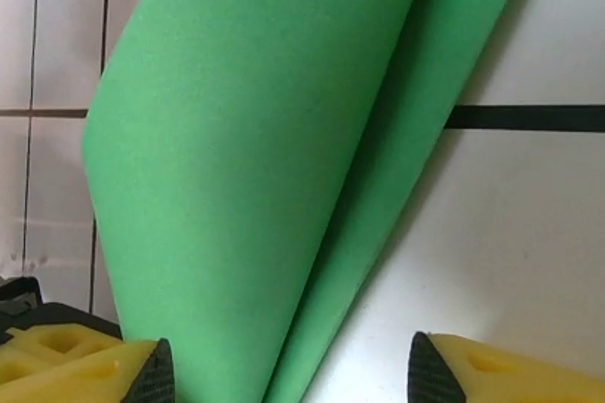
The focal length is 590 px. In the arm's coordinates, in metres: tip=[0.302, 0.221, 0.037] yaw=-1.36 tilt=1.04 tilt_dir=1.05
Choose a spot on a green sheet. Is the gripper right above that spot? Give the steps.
Green sheet: pixel (298, 49)
Going straight down, the gripper lands at: (404, 347)
Error right in the image: about 0.008 m (measured parallel to the ground, though from here the point appears left of the landing spot)
Error up in the image: about 0.050 m
Image right, in the arm's axes = (cos(yaw), sin(yaw)) = (cos(-1.36), sin(-1.36)) = (0.209, -0.978)
Image up, in the arm's axes = (-sin(yaw), cos(yaw)) = (0.978, 0.209)
Move = error right * image right + error up * image up = 0.008 * (0.209, -0.978) + 0.050 * (0.978, 0.209) = (0.051, 0.003) m
New position = tip + move = (0.302, 0.221) + (0.051, 0.003) = (0.353, 0.224) m
Length of the move = sqrt(0.051^2 + 0.003^2) = 0.051 m
Lined up (within 0.02 m)? 0.051 >= 0.02, so no
